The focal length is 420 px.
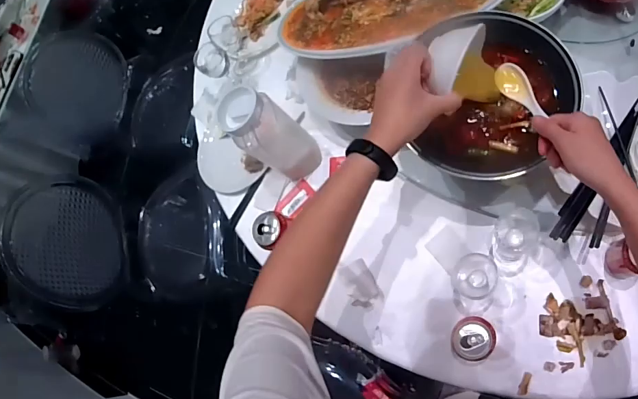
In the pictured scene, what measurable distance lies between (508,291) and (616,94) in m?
0.389

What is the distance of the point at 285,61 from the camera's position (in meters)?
0.895

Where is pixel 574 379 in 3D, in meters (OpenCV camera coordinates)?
(0.400, 0.294, 0.539)

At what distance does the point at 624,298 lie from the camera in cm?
53.4

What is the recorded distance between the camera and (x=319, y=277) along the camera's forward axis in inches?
16.00

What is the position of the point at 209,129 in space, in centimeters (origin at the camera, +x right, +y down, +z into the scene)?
(-24.8, -15.3, 90.1)

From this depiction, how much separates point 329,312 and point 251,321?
0.396m

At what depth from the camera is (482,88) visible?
0.564 metres

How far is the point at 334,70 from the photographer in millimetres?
748

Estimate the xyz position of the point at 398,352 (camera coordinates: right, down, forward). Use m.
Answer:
(0.127, 0.257, 0.666)

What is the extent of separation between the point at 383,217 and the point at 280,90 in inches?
14.64

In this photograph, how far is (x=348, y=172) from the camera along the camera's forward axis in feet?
1.372

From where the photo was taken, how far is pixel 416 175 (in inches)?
28.31

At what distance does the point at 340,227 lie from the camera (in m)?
0.420

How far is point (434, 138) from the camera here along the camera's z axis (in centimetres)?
59.0

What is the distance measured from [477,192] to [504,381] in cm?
32.2
